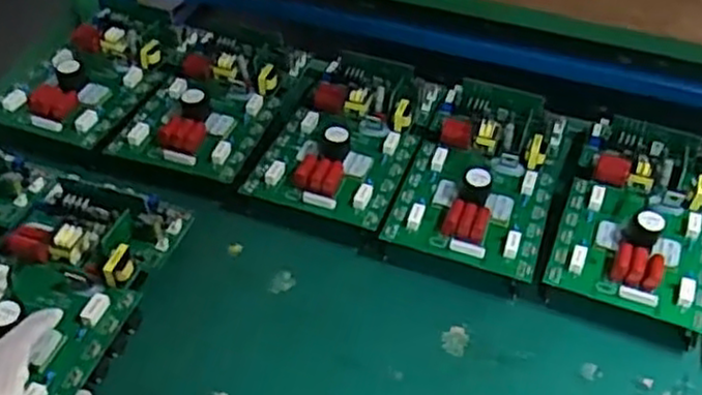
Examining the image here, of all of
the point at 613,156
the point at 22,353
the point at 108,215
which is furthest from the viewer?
the point at 613,156

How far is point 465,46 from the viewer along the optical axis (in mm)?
885

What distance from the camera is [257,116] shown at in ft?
2.316

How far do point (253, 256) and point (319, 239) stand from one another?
59 mm

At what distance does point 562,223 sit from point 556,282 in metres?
0.067

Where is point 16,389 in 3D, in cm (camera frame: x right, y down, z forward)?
(-19.8, 11.4, 43.8)

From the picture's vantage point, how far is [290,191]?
2.078 ft

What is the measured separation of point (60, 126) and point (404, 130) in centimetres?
31.6

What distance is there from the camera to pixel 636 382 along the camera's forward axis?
54.6cm

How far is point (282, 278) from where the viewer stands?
23.72 inches

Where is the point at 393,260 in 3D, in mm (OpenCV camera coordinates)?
(36, 52, 618)

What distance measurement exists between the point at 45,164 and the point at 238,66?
21.1cm

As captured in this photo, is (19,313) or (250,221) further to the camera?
(250,221)

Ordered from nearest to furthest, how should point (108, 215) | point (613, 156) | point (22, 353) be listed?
1. point (22, 353)
2. point (108, 215)
3. point (613, 156)

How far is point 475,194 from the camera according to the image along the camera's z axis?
61.9 centimetres

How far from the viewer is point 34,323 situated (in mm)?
496

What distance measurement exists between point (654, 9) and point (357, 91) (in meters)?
0.272

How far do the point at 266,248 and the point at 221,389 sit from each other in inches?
5.47

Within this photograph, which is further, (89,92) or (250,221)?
(89,92)

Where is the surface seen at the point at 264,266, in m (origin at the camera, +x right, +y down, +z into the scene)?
(-0.072, 0.057, 0.613)

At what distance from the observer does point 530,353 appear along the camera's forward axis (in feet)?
1.840

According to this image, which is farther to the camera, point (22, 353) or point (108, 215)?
point (108, 215)

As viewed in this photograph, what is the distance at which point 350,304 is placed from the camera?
0.586m
